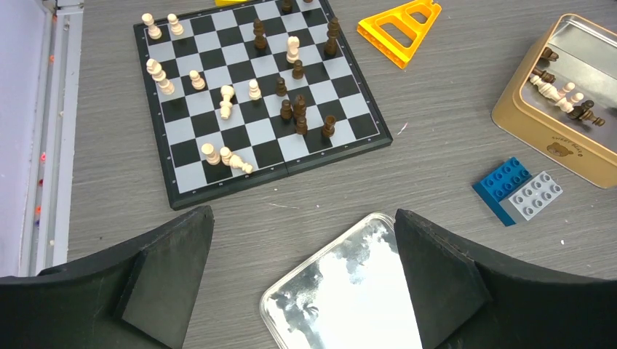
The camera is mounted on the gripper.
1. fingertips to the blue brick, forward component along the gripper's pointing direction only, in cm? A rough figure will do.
17 centimeters
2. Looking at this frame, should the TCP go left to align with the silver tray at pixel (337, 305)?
no
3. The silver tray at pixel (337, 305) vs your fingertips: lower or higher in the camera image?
lower
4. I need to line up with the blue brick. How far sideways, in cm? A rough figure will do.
26 centimeters to the right
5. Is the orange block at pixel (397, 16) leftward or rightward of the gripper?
right
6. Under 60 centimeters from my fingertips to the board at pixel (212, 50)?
yes
